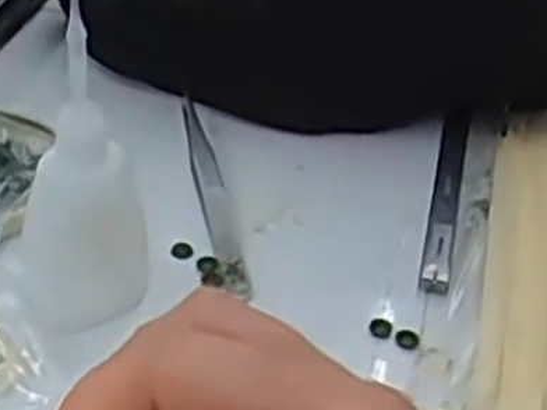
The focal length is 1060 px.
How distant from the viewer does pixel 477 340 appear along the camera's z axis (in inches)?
14.78

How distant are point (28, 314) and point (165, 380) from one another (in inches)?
6.78

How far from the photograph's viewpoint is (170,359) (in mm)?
205

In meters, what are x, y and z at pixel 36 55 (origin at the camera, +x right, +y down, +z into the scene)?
(-0.115, -0.073, 0.511)

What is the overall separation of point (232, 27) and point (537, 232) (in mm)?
150

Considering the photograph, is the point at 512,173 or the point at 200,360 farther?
the point at 512,173

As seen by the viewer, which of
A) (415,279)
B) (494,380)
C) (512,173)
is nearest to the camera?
(494,380)

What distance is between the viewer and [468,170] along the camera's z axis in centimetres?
46.4

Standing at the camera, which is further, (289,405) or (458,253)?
(458,253)

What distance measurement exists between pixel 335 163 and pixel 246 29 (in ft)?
0.225

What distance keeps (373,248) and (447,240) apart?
2.8 centimetres

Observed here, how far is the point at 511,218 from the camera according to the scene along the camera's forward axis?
1.412 ft

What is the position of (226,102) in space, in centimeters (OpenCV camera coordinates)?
(-2.1, -4.6, 47.7)

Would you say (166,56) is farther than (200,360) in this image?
Yes

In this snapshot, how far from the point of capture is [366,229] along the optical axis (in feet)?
1.378

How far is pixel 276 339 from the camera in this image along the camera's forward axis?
219 mm

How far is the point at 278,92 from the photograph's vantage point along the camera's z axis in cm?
45.7

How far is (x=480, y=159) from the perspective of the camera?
46.4 cm

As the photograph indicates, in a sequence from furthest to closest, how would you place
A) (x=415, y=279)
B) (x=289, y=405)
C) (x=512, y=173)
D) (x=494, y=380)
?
(x=512, y=173) > (x=415, y=279) > (x=494, y=380) > (x=289, y=405)

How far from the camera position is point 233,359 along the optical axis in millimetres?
208

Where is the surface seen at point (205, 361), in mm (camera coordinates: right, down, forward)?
(-13, 31, 206)

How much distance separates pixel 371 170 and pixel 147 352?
258 millimetres

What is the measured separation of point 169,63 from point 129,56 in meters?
0.023
